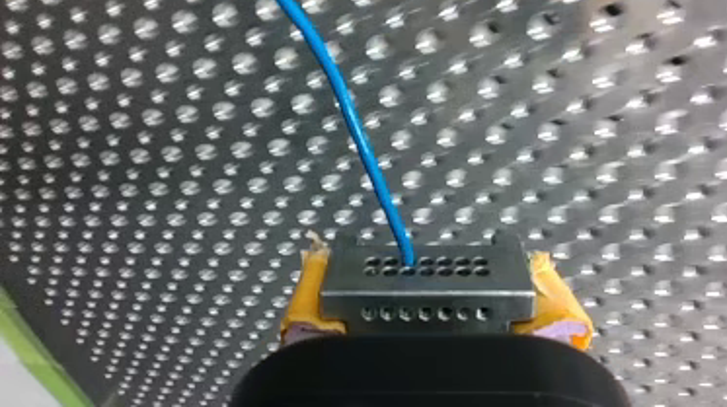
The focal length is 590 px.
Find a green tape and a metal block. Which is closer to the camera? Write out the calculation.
Green tape: pixel (18, 335), depth ≈ 44.8 cm
Metal block: pixel (462, 293), depth ≈ 11.0 cm
Comparison: 11.0 < 44.8
Answer: metal block
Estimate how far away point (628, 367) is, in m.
0.285
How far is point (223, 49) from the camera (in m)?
0.238
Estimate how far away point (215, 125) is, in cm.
26.5
